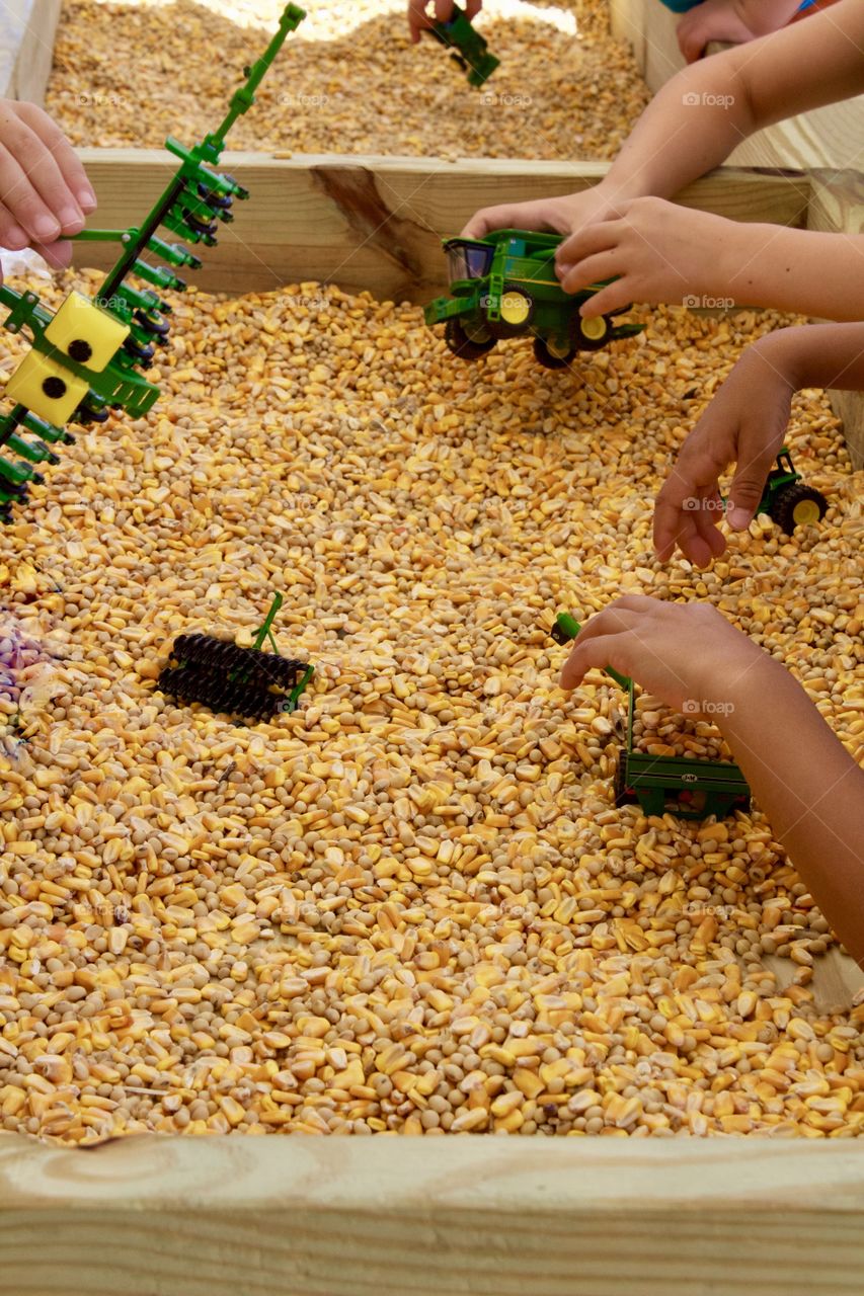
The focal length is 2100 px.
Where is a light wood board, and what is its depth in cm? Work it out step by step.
Location: (378, 212)
Opposite edges: (92, 222), (808, 195)
Apparent span = sqrt((808 - 92)^2 + (222 - 195)^2) = 717 px
True span: about 46.0 cm
Distance from the camera = focal length * true span / apparent span = 2100 * 46.0 / 717 = 134.7 cm
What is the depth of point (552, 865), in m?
0.971
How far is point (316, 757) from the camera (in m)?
1.025
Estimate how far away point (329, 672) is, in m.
1.078
